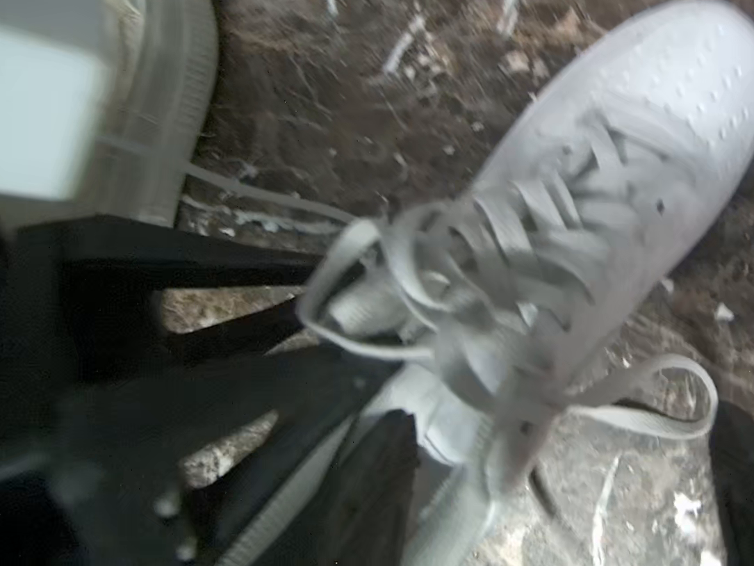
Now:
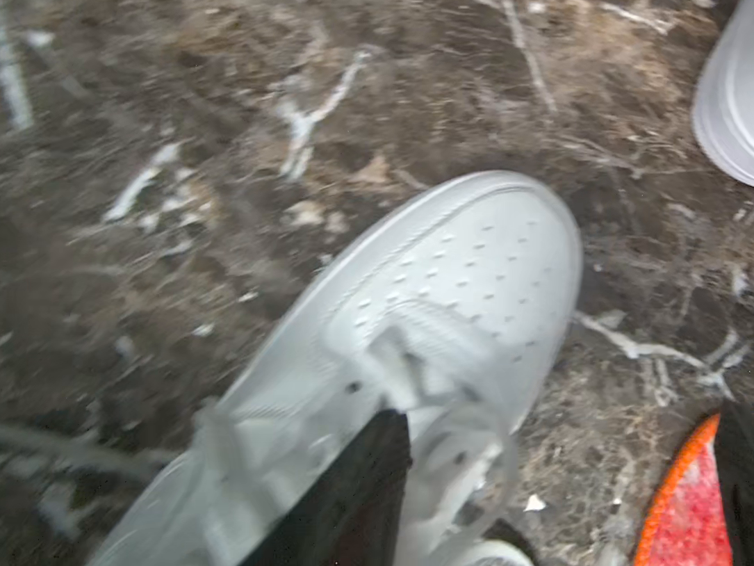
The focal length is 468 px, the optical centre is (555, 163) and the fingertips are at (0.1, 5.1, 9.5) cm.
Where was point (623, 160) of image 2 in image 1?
out of view
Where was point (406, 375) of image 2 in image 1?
[609, 143]
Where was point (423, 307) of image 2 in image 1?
[620, 99]
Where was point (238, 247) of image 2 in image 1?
[469, 89]
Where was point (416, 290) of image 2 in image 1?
[612, 82]
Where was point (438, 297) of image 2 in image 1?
[632, 92]
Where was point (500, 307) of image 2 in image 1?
[690, 99]
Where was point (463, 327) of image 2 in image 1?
[656, 113]
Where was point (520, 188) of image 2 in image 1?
[706, 7]
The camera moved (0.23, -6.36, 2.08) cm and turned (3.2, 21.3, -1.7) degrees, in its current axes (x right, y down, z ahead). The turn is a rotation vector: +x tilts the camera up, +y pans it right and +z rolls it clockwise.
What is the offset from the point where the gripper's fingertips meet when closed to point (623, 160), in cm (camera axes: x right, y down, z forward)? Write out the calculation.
In image 1: out of view, so can't triangulate
Estimated depth ≈ 26.1 cm
Right of the camera = (x - centre x) · depth / focal length = (623 - 555) · 26.1 / 468 = 3.8 cm
Down from the camera = (y - centre y) · depth / focal length = (160 - 163) · 26.1 / 468 = -0.2 cm
From the fingertips = (right, down, depth) - fingertips = (3.8, -0.2, 26.1) - (0.1, 5.1, 9.5) = (3.7, -5.3, 16.6) cm
Between the fingers? no
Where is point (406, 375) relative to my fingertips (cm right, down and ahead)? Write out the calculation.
In image 1: (609, 143)
Lens distortion: small
Corrected for the turn = (609, 143) rotated by (-3.2, -21.3, 1.7) degrees = (432, 168)
Disparity in y = 168 - 375 = -207 px
Pixels from centre = 168 - 163 = 5 px
Depth = (focal length · move down - pixels from centre · move ahead) / disparity = (468 · (-6.36) - 5 · 2.08) / (-207) = (-2976.48 - 10.4) / (-207) = -2986.88 / (-207) = 14.4 cm
Right of the camera ≈ -4.6 cm
Down from the camera ≈ 6.1 cm
From the fingertips = (right, down, depth) - fingertips = (-4.6, 6.1, 14.4) - (0.1, 5.1, 9.5) = (-4.7, 1.0, 4.9) cm
Between the fingers? no
